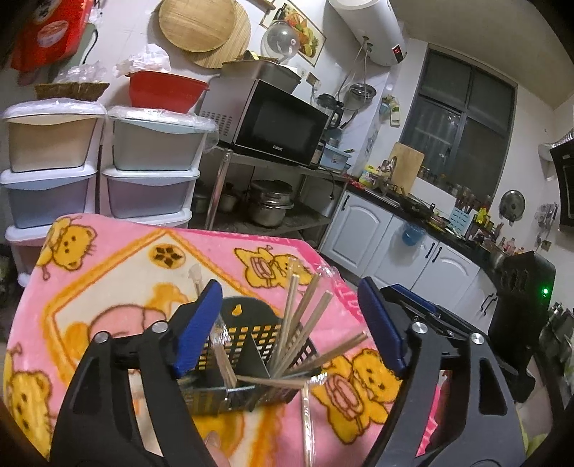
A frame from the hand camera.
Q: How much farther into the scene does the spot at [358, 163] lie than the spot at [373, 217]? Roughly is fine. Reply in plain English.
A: 36 centimetres farther.
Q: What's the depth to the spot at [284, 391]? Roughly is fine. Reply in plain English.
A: It's about 23 centimetres away.
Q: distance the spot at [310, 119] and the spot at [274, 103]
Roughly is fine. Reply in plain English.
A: I'd say 20 centimetres.
